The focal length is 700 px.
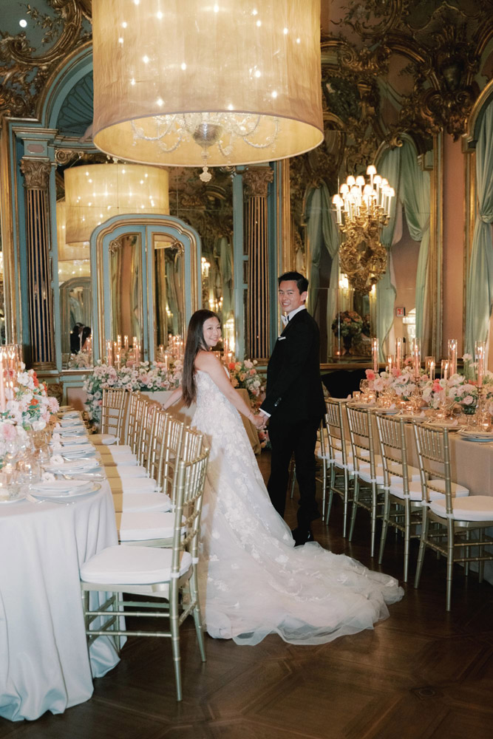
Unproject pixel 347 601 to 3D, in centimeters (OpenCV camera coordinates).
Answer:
(55, 127, 385)

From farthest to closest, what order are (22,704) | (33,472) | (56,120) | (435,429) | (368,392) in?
1. (56,120)
2. (368,392)
3. (435,429)
4. (33,472)
5. (22,704)

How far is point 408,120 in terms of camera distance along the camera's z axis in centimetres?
1097

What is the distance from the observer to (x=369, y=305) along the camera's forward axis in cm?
1102

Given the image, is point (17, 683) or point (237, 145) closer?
point (17, 683)

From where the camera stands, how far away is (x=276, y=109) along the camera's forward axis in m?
3.62

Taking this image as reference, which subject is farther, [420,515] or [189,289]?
[189,289]

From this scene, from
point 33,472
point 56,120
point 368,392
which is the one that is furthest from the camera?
point 56,120

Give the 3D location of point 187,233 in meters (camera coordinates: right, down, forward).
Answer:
(-0.88, -2.02, 10.41)

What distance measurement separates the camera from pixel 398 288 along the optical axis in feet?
36.7

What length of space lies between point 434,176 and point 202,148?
289 inches

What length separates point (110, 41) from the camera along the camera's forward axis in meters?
3.73

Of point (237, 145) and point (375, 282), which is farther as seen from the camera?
point (375, 282)

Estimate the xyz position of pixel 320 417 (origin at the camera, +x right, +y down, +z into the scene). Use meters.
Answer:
(0.54, 0.35, 5.14)

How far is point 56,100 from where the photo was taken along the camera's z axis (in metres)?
9.67

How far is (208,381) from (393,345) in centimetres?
692

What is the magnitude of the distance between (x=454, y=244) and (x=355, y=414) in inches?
252

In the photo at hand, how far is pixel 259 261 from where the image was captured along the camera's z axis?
10.4m

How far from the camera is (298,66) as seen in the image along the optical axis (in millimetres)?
3734

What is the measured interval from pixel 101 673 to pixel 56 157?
8.24 m

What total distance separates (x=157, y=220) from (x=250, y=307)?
1.85 m

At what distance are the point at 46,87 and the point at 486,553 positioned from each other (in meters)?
8.21

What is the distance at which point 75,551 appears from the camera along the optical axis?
9.63ft
